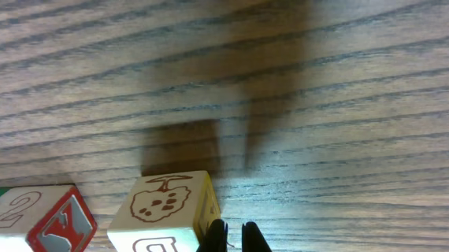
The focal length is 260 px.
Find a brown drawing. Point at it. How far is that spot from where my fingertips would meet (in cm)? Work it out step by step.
Where the fingertips would meet: pixel (242, 234), depth ≈ 9.5 cm
Brown drawing: pixel (156, 204), depth ≈ 9.2 cm
Forward = object depth − fingertip depth = 9.2 − 9.5 = -0.3 cm
Right of the fingertips ≈ -3.1 cm
Down from the fingertips ≈ -1.2 cm
Distance = √(forward² + right² + down²) = √((-0.3)² + (-3.1)² + (-1.2)²) = 3.3 cm
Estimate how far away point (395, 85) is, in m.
0.086
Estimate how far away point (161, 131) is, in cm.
9.9
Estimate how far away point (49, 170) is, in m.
0.111
